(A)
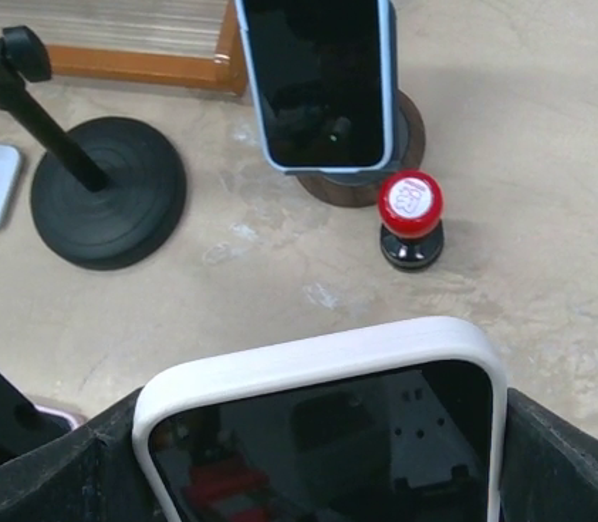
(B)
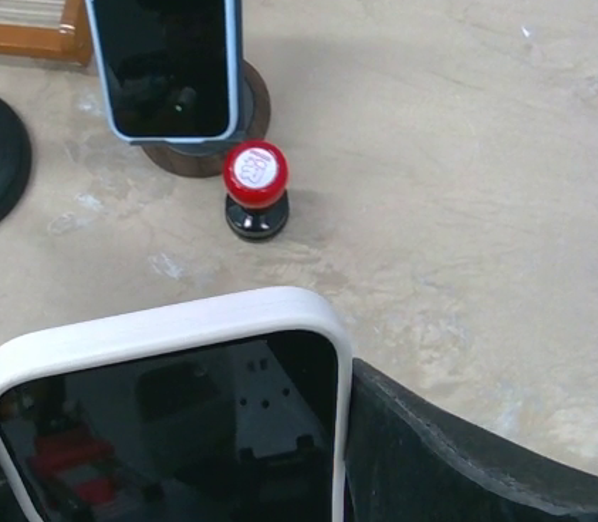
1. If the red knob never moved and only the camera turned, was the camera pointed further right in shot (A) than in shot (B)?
no
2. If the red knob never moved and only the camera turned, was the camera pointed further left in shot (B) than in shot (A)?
no
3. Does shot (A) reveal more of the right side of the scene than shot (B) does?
no
